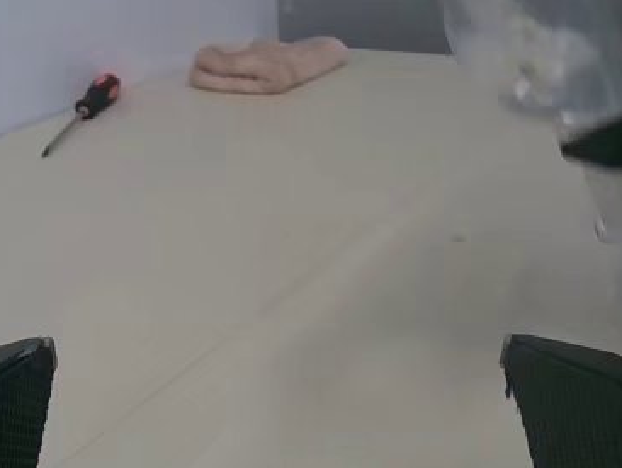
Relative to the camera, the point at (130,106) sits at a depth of 0.637 metres.
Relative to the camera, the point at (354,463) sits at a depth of 0.226 metres.
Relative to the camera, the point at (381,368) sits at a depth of 0.271 metres.
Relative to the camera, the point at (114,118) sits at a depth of 0.606 metres.
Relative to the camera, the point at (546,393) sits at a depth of 0.093 metres.
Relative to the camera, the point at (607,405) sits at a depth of 0.079 metres.
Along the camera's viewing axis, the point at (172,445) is 0.233 metres out.
